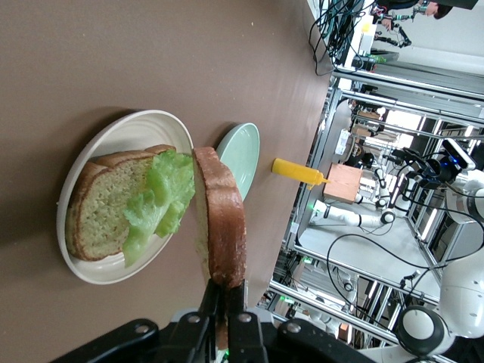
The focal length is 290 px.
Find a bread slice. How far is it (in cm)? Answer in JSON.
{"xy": [96, 223], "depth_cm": 28.9}
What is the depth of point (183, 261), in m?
0.538
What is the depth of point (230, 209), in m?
0.146
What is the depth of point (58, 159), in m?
0.248
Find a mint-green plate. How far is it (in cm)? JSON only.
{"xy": [237, 150], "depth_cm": 58.8}
